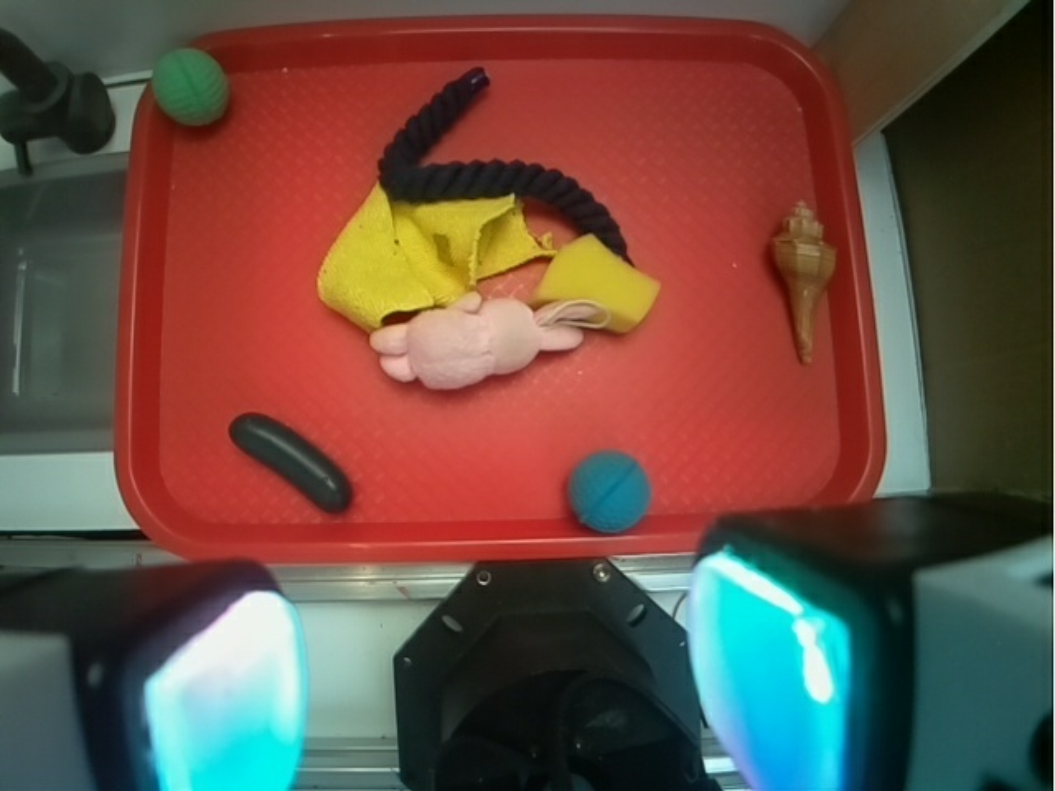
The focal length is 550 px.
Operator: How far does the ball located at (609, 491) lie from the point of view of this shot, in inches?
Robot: That's 10.5 in.
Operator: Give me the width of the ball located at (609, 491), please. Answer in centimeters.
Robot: It measures about 4.0 cm.
